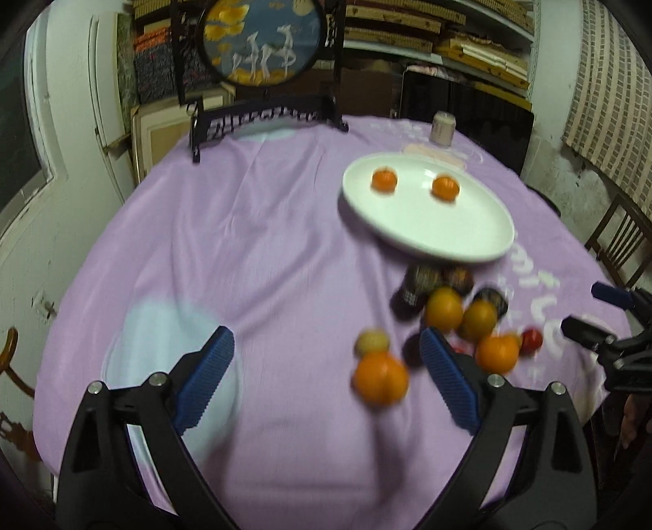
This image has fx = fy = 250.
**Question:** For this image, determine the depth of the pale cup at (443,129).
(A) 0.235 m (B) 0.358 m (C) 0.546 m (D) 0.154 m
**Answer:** C

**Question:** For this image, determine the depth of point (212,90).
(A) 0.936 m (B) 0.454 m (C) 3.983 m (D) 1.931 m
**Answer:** A

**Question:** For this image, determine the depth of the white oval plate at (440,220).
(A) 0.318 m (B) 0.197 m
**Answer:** A

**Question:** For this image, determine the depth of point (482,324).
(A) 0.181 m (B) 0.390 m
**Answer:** A

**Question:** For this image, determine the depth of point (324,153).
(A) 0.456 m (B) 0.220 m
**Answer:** A

